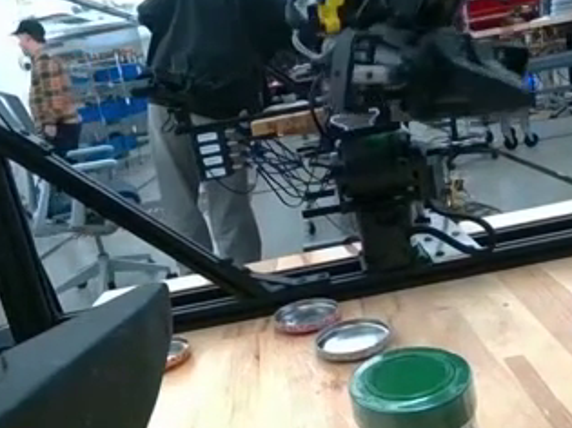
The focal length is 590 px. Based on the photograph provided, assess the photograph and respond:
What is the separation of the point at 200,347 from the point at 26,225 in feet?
0.683

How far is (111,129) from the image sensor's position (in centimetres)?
454.0

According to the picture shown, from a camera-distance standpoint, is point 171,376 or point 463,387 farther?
point 171,376

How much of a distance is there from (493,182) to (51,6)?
11.030 feet

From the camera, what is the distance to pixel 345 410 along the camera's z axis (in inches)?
15.35

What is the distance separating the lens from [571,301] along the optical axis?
46.6cm

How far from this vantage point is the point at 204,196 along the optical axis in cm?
217.9

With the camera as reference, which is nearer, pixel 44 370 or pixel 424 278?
pixel 44 370

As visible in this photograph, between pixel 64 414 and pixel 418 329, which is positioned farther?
pixel 418 329

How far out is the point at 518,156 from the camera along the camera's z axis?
4173 millimetres

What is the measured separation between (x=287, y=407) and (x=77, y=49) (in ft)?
14.892

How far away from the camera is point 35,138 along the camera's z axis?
0.560 meters

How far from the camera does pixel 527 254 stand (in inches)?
22.23

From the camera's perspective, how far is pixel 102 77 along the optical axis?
452.7 cm

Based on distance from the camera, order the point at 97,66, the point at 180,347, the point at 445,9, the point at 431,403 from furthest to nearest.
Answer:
1. the point at 97,66
2. the point at 180,347
3. the point at 445,9
4. the point at 431,403

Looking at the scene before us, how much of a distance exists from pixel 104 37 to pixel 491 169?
9.830 ft

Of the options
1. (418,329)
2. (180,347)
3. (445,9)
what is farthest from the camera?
(180,347)

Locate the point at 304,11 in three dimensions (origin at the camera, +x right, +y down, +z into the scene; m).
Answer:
(0.016, -0.172, 0.502)

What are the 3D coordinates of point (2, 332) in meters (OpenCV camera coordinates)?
(-0.286, 0.121, 0.617)

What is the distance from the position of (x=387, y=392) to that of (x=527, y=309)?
1.028 feet

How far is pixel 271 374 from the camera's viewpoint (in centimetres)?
46.3

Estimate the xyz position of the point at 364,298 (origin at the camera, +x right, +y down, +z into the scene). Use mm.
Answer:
(76, 81, 567)

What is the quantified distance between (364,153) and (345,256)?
0.553 ft
